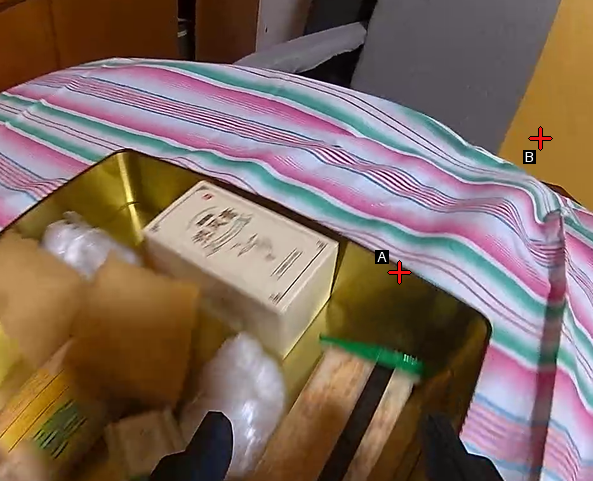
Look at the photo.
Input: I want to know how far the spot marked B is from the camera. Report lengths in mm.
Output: 707 millimeters
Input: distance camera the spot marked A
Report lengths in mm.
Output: 197 millimeters
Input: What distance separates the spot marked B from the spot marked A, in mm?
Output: 733 millimeters
